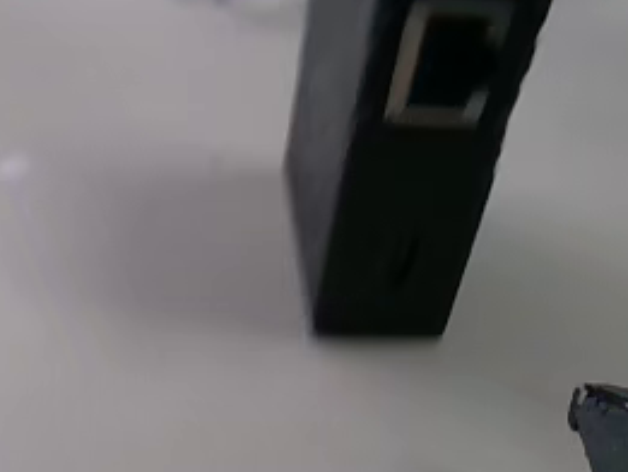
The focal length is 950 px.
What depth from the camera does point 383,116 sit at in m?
0.116

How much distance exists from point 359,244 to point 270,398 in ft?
0.076

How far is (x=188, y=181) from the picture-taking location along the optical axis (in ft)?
0.522

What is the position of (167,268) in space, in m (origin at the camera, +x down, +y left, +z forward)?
(0.005, 0.022, 0.142)

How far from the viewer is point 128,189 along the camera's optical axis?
0.156m

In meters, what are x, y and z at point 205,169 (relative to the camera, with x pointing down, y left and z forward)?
(-0.011, 0.019, 0.162)

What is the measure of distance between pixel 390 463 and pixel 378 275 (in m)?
0.026

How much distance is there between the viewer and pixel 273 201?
15.7 cm

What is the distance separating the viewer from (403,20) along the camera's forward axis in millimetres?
109

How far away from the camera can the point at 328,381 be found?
127 mm

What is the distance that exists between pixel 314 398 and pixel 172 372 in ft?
0.063

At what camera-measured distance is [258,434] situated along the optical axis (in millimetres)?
118

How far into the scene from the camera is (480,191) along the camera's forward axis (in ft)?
0.403

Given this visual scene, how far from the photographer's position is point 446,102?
116 millimetres

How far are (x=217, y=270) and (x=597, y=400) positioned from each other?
2.36 inches

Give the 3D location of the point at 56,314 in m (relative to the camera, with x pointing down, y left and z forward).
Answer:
(0.011, 0.036, 0.131)

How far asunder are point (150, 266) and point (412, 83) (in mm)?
50
